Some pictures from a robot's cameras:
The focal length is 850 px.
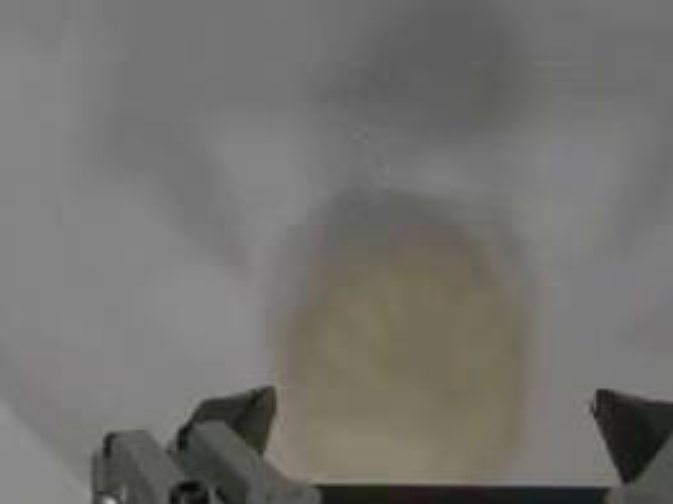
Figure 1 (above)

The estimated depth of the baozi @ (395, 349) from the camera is 29 cm.
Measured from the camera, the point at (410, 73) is 28 cm away.
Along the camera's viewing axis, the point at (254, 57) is 27 cm out.
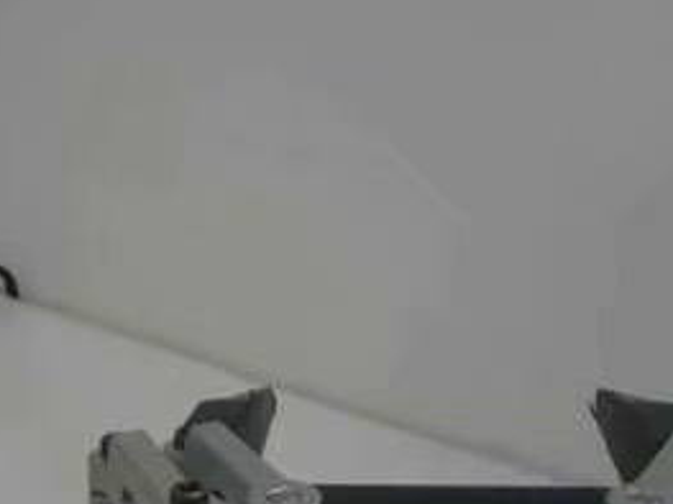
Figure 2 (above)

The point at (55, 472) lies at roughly 42 cm from the camera.
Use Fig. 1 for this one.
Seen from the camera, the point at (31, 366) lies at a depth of 28 cm.
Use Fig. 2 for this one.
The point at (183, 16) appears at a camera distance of 54 cm.
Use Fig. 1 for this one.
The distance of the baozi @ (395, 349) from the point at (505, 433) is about 5 cm.
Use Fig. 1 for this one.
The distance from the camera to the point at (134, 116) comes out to 27 cm.
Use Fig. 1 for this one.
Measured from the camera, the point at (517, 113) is 28 cm away.
